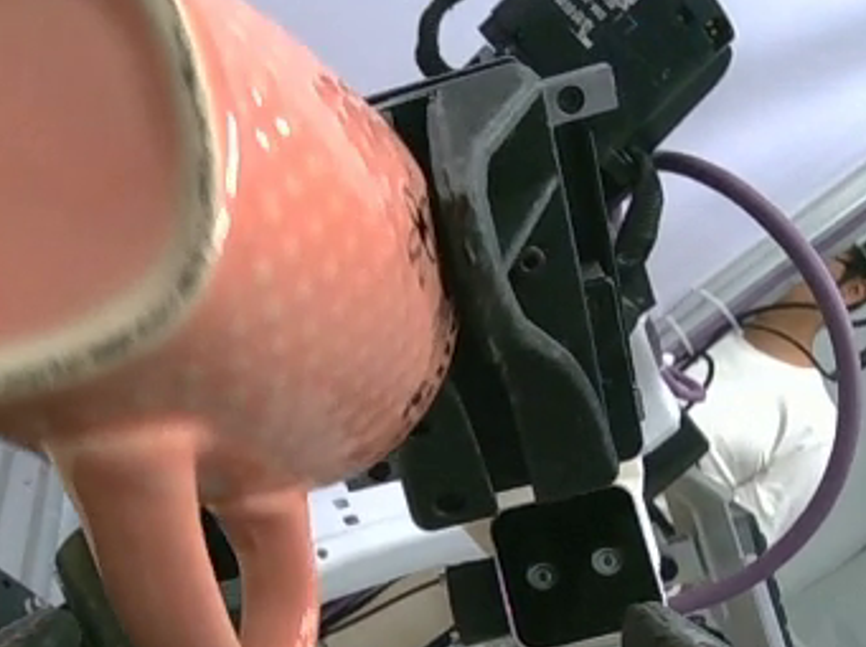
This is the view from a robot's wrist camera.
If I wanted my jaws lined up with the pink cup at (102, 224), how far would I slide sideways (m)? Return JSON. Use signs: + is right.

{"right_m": -0.017}

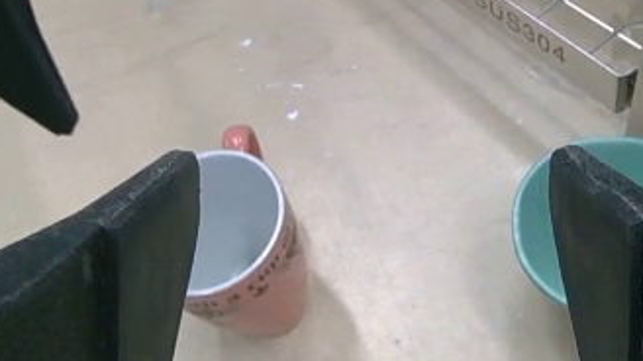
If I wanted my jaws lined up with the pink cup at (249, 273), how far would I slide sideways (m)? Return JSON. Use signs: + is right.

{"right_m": -0.050}

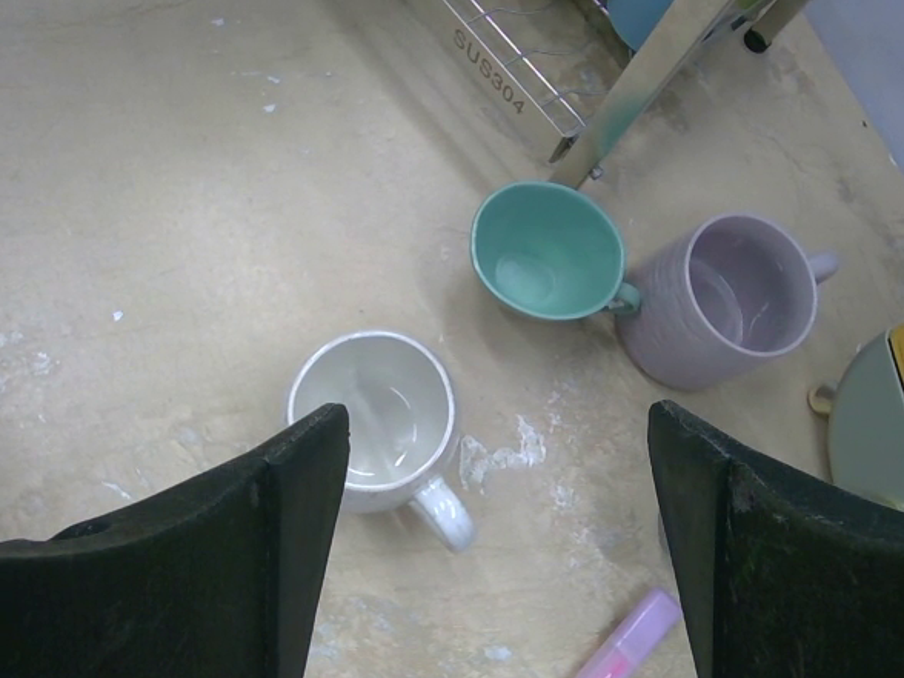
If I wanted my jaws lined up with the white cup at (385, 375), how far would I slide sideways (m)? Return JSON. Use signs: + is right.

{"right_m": -0.064}

